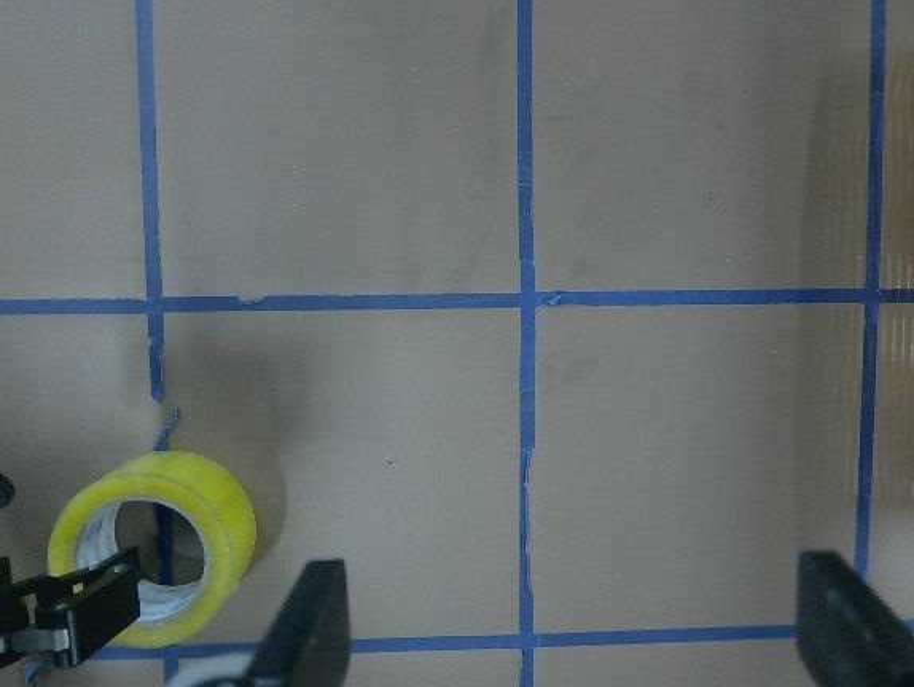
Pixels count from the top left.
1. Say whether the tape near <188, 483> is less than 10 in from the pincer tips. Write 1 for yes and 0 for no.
0
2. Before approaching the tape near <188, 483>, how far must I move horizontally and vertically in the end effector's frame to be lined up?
8.3 in left; 3.1 in down
